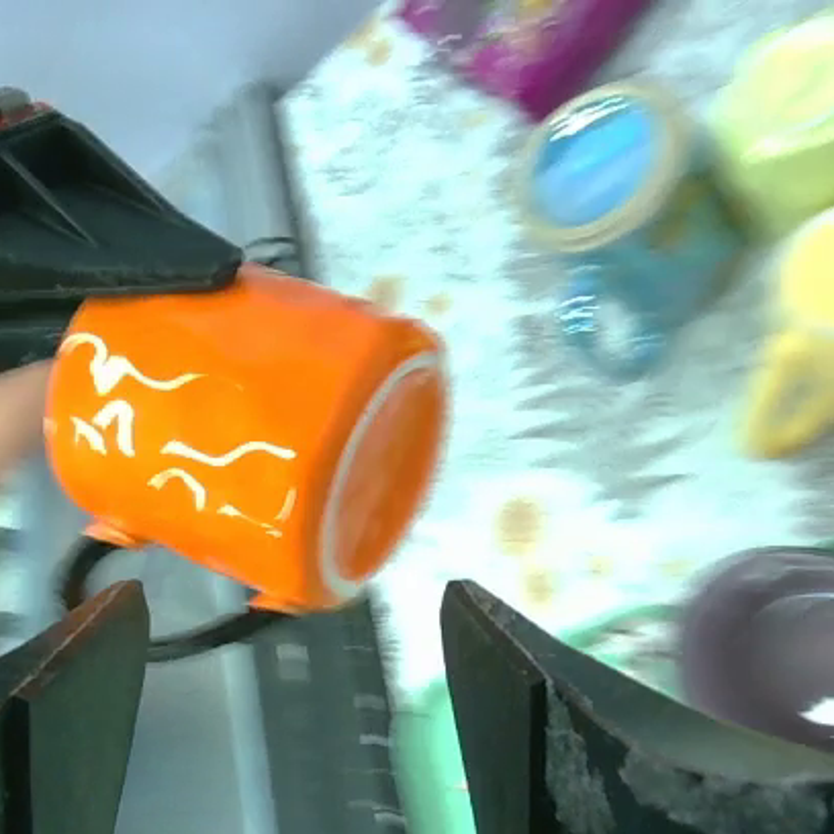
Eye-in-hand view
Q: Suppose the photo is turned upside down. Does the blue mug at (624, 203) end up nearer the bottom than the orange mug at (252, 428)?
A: yes
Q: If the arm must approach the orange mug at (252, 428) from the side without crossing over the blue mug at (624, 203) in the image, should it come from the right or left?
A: left
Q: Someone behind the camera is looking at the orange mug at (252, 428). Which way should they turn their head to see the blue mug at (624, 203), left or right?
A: right
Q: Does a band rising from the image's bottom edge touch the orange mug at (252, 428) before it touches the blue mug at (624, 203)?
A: yes
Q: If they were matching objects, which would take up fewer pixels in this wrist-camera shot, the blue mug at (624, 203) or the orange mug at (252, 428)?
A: the blue mug
